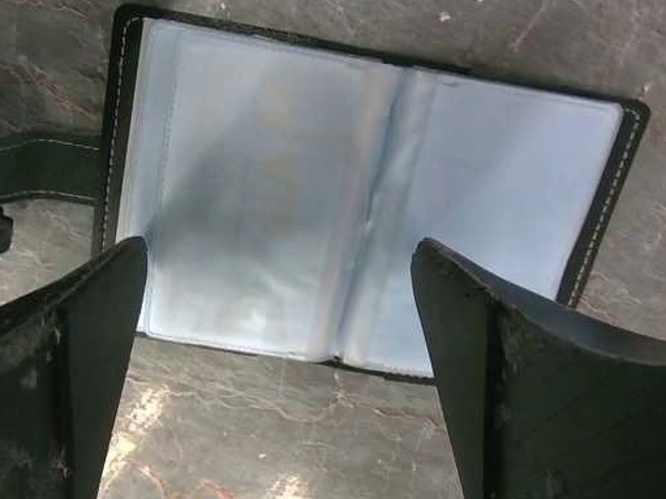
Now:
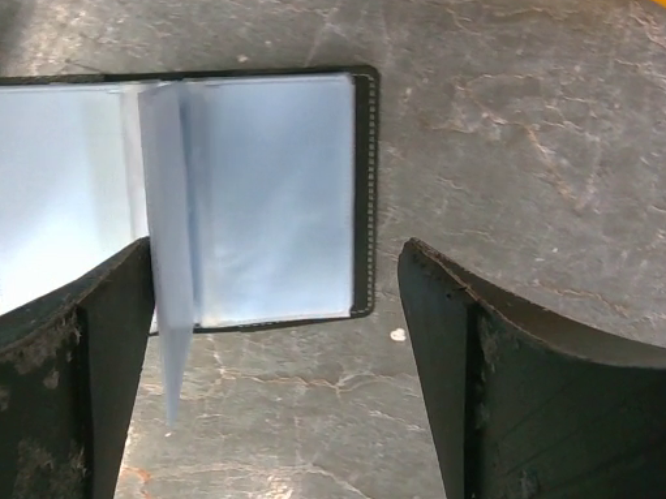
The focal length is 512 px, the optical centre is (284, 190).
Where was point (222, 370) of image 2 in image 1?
[339, 394]
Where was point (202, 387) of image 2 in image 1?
[313, 410]
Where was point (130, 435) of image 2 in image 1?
[220, 449]
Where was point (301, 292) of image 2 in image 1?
hidden
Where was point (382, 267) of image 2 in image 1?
hidden
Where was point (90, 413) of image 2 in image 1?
on the gripper
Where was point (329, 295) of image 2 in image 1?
hidden
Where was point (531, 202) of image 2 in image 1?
out of view
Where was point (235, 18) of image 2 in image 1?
out of view
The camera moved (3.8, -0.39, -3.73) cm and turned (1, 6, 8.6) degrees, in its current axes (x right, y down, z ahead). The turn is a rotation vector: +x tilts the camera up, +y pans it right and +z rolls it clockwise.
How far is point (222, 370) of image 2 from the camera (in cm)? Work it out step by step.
Match in image 1: (339, 394)
Lens distortion: small
Corrected for the turn = (339, 394) rotated by (-1, -6, -8.6) degrees = (316, 396)
Disparity in x = 316 − 222 = 94 px
Pixels from centre = 316 − 284 = 32 px
Depth = (focal length × move right − pixels from centre × move ahead) / disparity = (512 × 3.8 − 32 × (-3.73)) / 94 = (1945.6 − (-119.36)) / 94 = 2064.96 / 94 = 22.0 cm
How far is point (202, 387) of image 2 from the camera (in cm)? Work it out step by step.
Match in image 1: (313, 410)
Lens distortion: small
Corrected for the turn = (313, 410) rotated by (-1, -6, -8.6) degrees = (293, 417)
Disparity in x = 293 − 202 = 91 px
Pixels from centre = 293 − 284 = 9 px
Depth = (focal length × move right − pixels from centre × move ahead) / disparity = (512 × 3.8 − 9 × (-3.73)) / 91 = (1945.6 − (-33.57)) / 91 = 1979.17 / 91 = 21.7 cm
